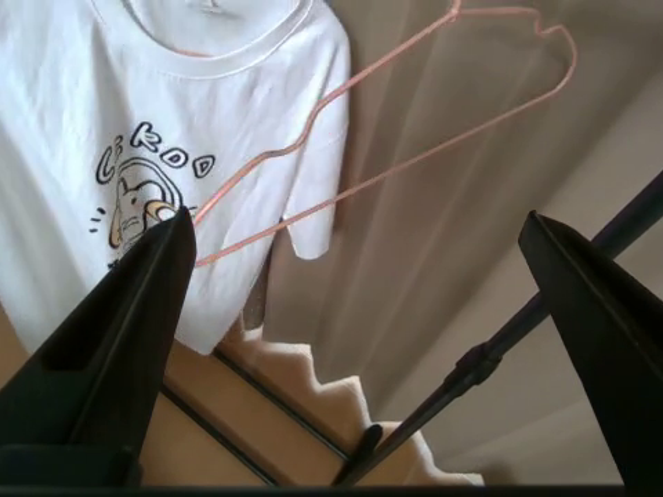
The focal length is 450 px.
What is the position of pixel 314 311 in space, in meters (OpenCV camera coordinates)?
(-0.035, 0.134, 0.971)

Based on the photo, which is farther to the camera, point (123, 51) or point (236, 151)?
point (236, 151)

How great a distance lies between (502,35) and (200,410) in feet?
3.569

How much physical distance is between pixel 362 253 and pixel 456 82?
0.346 metres

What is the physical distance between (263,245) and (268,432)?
662mm

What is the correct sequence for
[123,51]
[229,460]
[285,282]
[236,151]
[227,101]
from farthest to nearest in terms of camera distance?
[229,460] > [285,282] > [236,151] > [227,101] > [123,51]

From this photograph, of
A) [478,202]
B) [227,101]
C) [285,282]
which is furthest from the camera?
[285,282]

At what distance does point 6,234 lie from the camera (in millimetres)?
494

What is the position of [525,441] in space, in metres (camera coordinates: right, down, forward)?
(0.397, 0.393, 0.918)

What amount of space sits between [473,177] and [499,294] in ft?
0.645

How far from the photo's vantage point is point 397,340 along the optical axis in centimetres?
102.1

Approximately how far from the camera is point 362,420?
1235mm

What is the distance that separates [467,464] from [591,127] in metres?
0.944

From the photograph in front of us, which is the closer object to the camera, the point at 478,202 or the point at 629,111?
the point at 629,111

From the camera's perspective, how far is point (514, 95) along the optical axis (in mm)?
519

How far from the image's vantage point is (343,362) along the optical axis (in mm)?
1172

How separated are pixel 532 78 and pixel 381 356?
775mm

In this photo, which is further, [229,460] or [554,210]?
[229,460]

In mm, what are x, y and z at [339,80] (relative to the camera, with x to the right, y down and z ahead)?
(10, -193, 520)

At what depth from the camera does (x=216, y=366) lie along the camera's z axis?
1.252 meters

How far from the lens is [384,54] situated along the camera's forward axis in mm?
506

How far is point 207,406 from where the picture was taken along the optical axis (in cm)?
118.7

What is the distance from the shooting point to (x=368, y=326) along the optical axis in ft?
3.342
